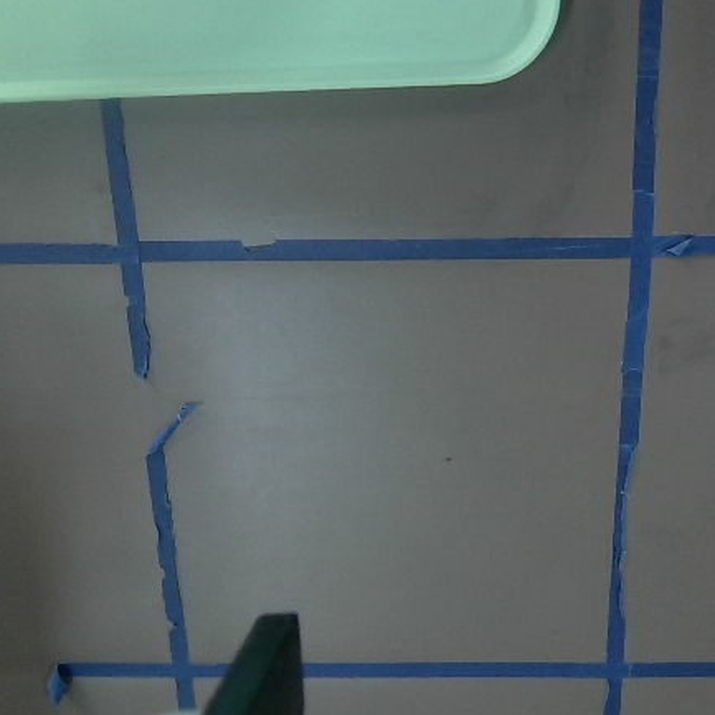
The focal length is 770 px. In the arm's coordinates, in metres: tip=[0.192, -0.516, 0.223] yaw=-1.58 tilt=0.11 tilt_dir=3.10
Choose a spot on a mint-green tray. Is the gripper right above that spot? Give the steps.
Mint-green tray: pixel (37, 25)
Where the gripper would land: (500, 367)
Offset right in the image: about -0.203 m
Offset up in the image: about 0.163 m
Image right, in the arm's axes = (cos(yaw), sin(yaw)) = (cos(-1.58), sin(-1.58)) = (-0.009, -1.000)
Image up, in the arm's axes = (-sin(yaw), cos(yaw)) = (1.000, -0.009)
Move = offset right * image right + offset up * image up = -0.203 * (-0.009, -1.000) + 0.163 * (1.000, -0.009) = (0.165, 0.202) m
New position = tip + move = (0.192, -0.516) + (0.165, 0.202) = (0.357, -0.314) m
Distance to move = sqrt(0.165^2 + 0.202^2) = 0.261 m
Lined up (within 0.02 m)? 0.261 >= 0.02, so no
